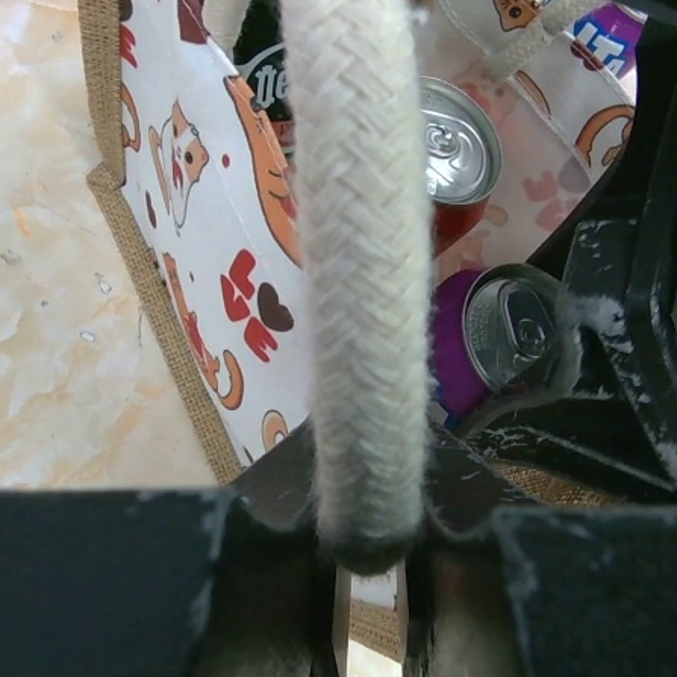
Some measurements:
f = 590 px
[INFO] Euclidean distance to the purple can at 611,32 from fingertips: 0.26 metres
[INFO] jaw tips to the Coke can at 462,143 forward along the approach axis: 0.11 metres
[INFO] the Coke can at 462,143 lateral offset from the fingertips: 0.03 metres right
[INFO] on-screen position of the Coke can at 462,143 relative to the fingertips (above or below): above
